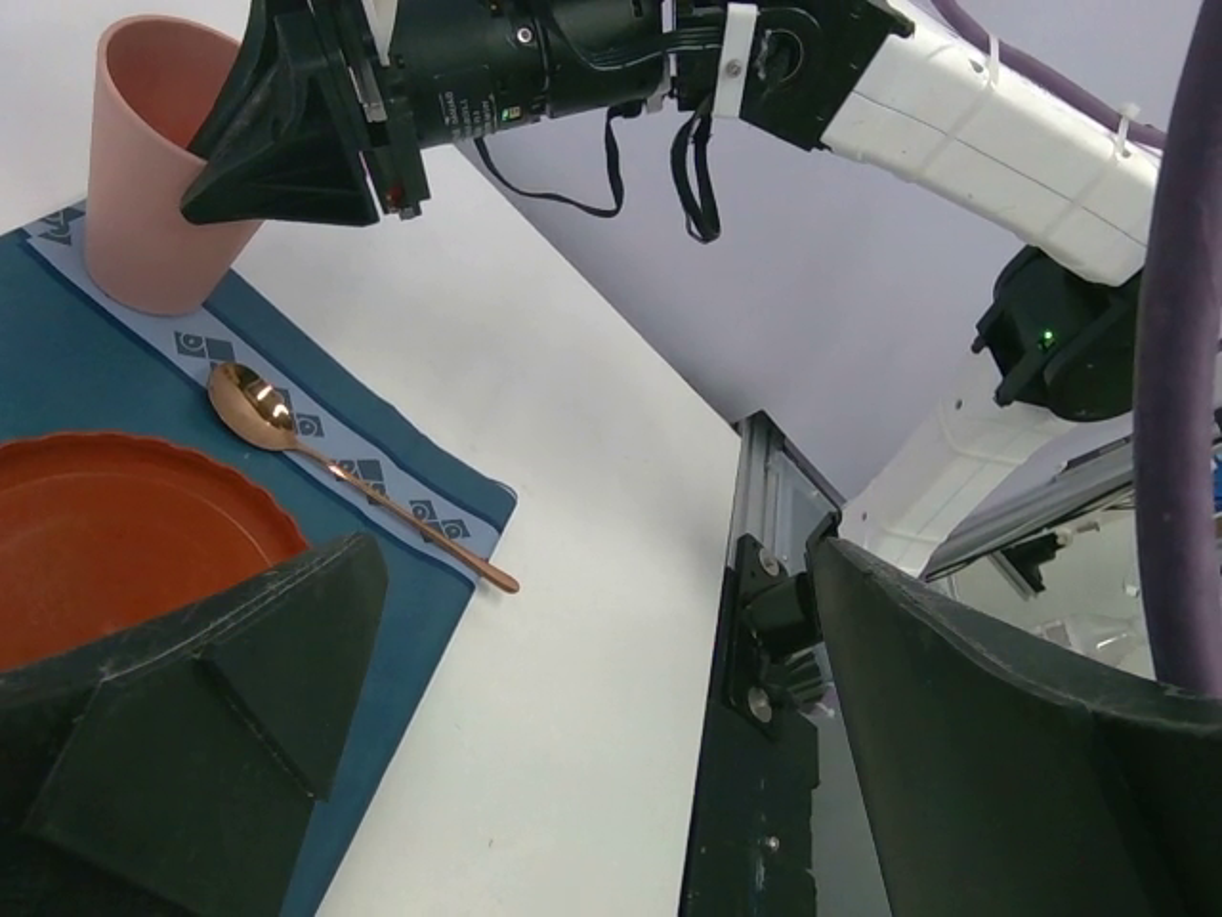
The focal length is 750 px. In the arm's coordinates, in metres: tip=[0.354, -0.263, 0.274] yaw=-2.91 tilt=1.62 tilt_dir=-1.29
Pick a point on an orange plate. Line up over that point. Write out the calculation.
Orange plate: pixel (125, 530)
Spot straight below the gripper: (152, 835)
Error right in the image ≈ -0.064 m
Error up in the image ≈ 0.114 m
Image right, in the arm's axes = (cos(yaw), sin(yaw)) = (cos(-2.91), sin(-2.91)) = (-0.973, -0.230)
Image up, in the arm's axes = (-sin(yaw), cos(yaw)) = (0.230, -0.973)
Move = error right × image right + error up × image up = -0.064 × (-0.973, -0.230) + 0.114 × (0.230, -0.973) = (0.088, -0.096) m
Target = tip + move = (0.354, -0.263) + (0.088, -0.096) = (0.442, -0.359) m
Length of the move = √(0.088² + (-0.096)²) = 0.130 m
Lined up before the move (within 0.02 m)? 0.130 ≥ 0.02, so no
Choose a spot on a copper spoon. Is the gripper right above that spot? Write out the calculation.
Copper spoon: pixel (252, 409)
Spot straight below the gripper: (152, 835)
Error right in the image ≈ -0.040 m (measured in the arm's xy plane; from this camera angle, the point appears right of the landing spot)
Error up in the image ≈ 0.199 m
Image right, in the arm's axes = (cos(yaw), sin(yaw)) = (cos(-2.91), sin(-2.91)) = (-0.973, -0.230)
Image up, in the arm's axes = (-sin(yaw), cos(yaw)) = (0.230, -0.973)
Move = error right × image right + error up × image up = -0.040 × (-0.973, -0.230) + 0.199 × (0.230, -0.973) = (0.085, -0.184) m
Target = tip + move = (0.354, -0.263) + (0.085, -0.184) = (0.439, -0.447) m
Length of the move = √(0.085² + (-0.184)²) = 0.203 m
Lined up (within 0.02 m)? 0.203 ≥ 0.02, so no
